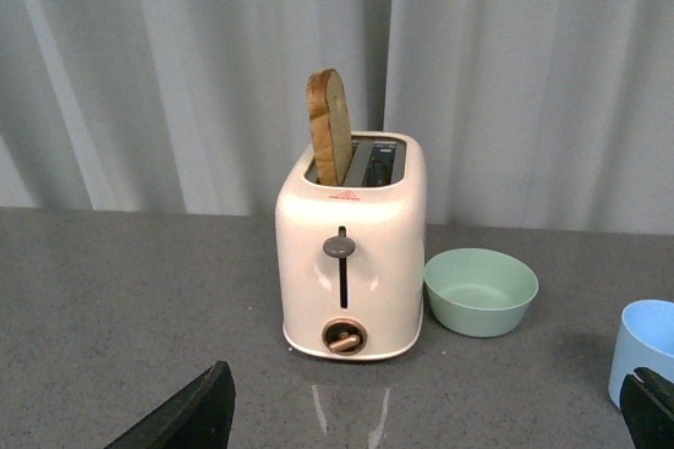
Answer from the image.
Is the toaster @ (352, 261) positioned less than 60 cm from the arm's fingertips?
1) No
2) Yes
2)

